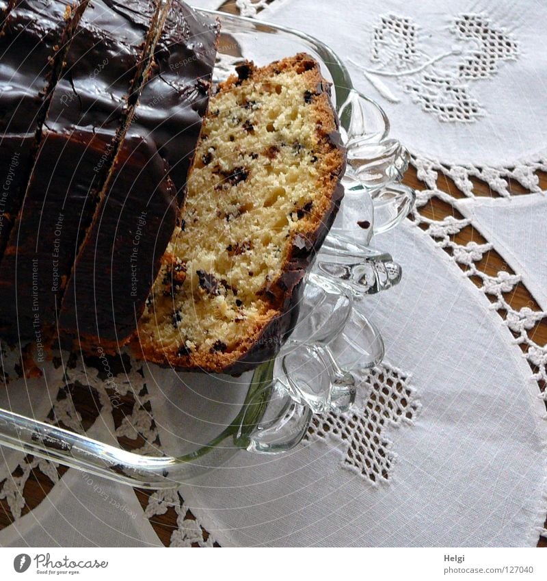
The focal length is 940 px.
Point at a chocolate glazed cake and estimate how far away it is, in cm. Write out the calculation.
Pixel: (247, 221)
Opposite edges: (195, 369), (304, 54)
Apparent span = √((304 − 195)² + (369 − 54)²) = 333 px
True span ≈ 10.5 cm
Distance = focal length × true span ÷ apparent span = 940 × 10.5 ÷ 333 = 29.6 cm
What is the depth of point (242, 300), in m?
0.293
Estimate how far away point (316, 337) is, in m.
0.313
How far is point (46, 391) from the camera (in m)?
0.311
